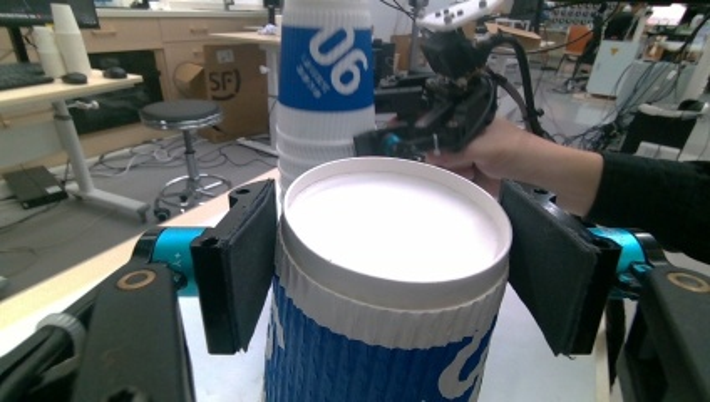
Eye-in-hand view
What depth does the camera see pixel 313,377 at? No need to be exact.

84 millimetres

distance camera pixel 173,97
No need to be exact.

2589 millimetres

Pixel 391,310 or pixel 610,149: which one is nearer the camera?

pixel 391,310

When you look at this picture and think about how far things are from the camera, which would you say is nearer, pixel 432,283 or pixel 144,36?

pixel 432,283

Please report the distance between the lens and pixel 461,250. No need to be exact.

87 millimetres

